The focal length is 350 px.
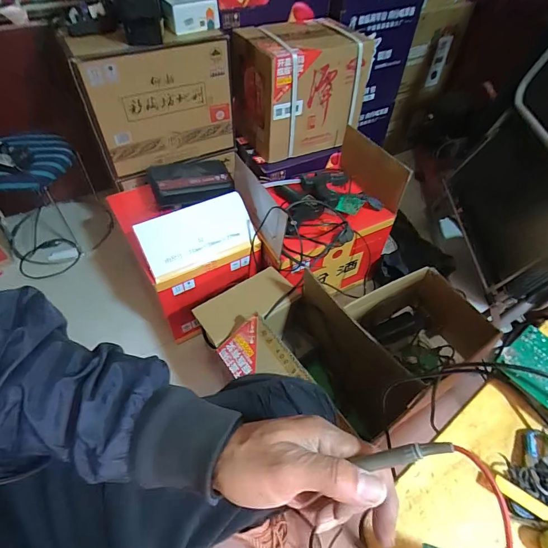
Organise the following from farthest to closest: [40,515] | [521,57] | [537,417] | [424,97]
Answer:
[424,97], [521,57], [537,417], [40,515]

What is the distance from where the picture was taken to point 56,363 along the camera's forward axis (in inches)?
11.20

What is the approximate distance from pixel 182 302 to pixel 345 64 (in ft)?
2.454

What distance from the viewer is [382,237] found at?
101.1 centimetres

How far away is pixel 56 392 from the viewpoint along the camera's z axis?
0.898 feet

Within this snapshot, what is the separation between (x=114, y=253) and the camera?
1306mm

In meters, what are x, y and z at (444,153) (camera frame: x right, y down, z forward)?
(0.648, -0.457, 1.336)

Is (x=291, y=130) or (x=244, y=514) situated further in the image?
(x=291, y=130)

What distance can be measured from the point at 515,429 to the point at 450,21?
142.8 cm

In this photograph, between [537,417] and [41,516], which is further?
[537,417]

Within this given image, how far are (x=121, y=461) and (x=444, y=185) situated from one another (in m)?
1.293

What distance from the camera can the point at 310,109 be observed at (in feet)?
3.217

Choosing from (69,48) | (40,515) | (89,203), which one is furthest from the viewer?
(89,203)

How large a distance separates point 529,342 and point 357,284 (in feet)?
2.595

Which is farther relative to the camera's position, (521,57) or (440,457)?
(521,57)

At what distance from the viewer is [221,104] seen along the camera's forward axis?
39.54 inches

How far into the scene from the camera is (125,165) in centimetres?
98.3

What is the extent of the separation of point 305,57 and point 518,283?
732 millimetres

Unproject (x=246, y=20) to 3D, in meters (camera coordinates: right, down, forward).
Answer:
(-0.072, -0.673, 0.937)

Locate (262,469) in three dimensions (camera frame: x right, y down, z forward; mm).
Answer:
(-8, 129, 233)

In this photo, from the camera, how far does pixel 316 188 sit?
978 mm

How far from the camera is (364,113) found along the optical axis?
1.324m

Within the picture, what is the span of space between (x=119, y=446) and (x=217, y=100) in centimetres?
95.6
